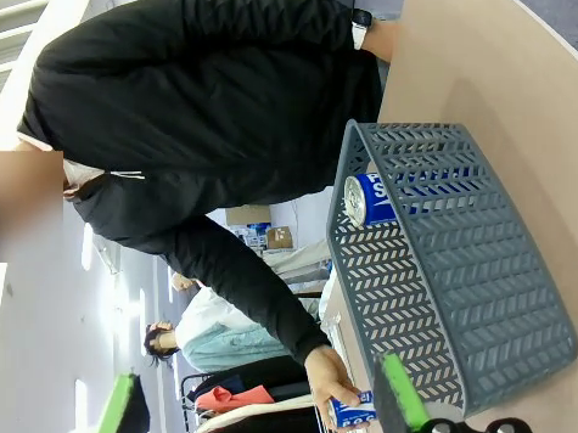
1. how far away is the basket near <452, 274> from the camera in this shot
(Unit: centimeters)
That's 36.9 cm.
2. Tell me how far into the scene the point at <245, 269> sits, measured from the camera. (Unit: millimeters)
817 mm, roughly.
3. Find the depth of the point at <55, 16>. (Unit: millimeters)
It's roughly 3270 mm from the lens.
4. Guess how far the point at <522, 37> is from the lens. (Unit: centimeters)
The depth is 34.9 cm.
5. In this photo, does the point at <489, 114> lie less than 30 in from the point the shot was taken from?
yes
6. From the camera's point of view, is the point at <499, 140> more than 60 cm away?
no
